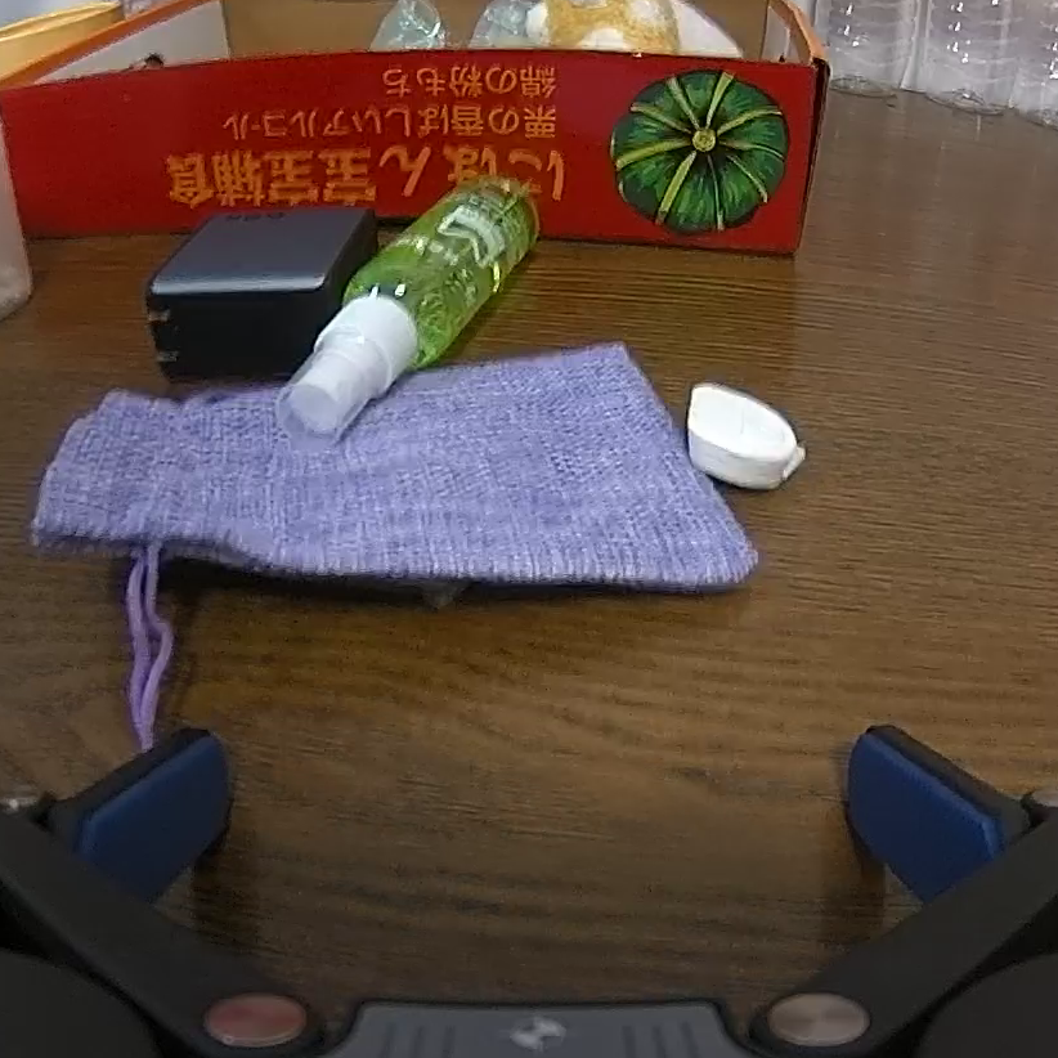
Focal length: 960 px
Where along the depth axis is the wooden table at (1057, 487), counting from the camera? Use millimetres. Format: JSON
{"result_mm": 218}
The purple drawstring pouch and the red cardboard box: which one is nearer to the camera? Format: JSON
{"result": "purple drawstring pouch"}
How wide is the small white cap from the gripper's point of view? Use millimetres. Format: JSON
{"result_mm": 28}
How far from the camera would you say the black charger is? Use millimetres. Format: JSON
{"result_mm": 235}
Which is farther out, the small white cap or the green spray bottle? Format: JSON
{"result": "green spray bottle"}
